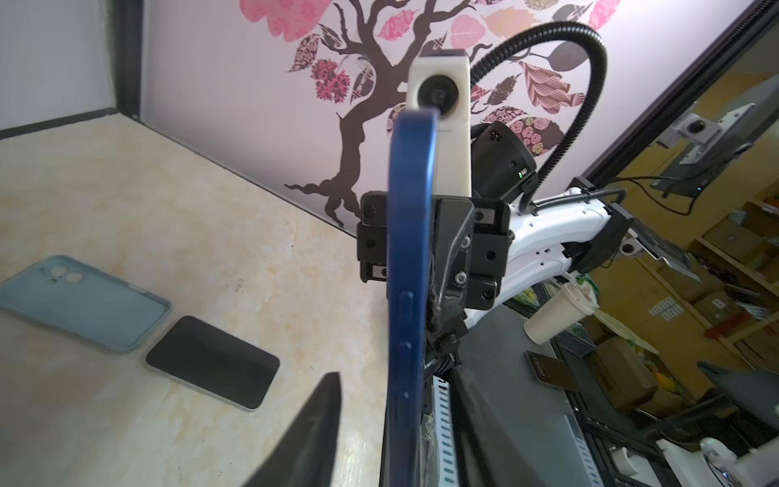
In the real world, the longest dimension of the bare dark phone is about 5.8 inches.
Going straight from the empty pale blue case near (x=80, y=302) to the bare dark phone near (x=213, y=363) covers 6.7 inches.
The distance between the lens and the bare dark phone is 14.1 inches.
